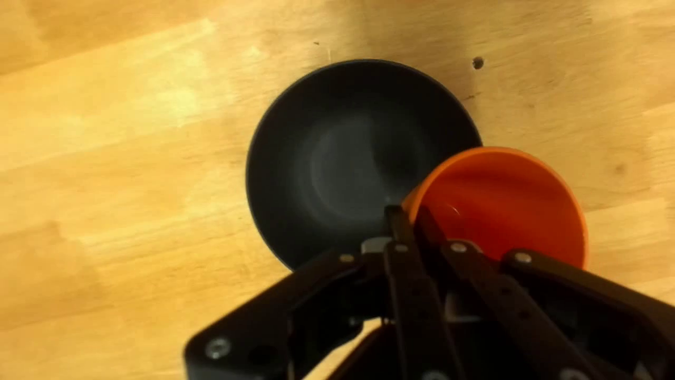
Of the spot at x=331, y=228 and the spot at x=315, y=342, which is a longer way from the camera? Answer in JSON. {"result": "spot at x=331, y=228"}
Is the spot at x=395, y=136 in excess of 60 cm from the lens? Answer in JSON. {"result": false}
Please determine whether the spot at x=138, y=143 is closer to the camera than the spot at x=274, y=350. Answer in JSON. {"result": false}
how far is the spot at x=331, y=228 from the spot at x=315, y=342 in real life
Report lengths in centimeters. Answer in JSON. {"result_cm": 24.1}
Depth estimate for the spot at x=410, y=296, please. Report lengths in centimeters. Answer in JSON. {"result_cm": 9.5}
